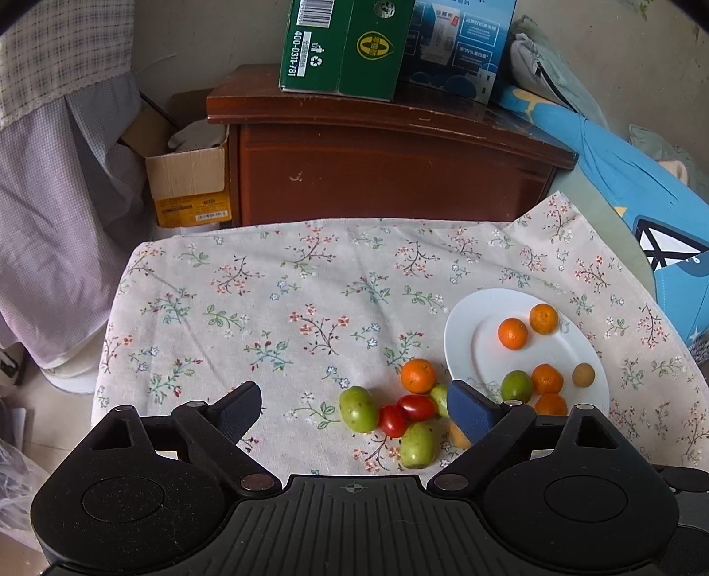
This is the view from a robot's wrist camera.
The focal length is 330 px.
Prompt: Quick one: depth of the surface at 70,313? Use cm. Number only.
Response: 38.6

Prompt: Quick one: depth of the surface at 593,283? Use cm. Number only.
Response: 37.5

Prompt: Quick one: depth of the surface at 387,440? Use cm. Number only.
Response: 23.7

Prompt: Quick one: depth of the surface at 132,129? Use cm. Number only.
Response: 38.5

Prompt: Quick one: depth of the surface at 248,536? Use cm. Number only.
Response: 4.2

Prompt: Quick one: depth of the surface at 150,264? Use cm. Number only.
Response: 31.2

